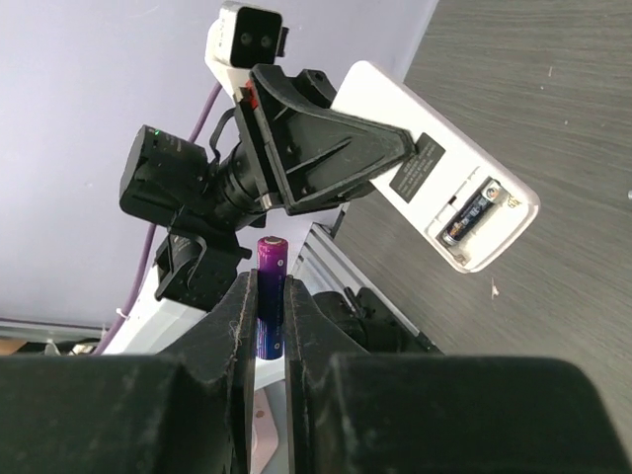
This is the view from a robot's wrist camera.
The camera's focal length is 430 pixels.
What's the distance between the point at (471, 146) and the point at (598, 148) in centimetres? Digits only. 29
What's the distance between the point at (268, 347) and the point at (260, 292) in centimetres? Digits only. 2
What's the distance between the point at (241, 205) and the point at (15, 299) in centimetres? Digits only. 56
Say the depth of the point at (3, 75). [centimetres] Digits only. 53
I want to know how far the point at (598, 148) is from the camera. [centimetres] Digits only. 43
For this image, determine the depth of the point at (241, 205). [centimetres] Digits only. 34
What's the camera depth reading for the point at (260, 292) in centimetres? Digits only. 14
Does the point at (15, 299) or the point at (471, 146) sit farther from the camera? point at (15, 299)
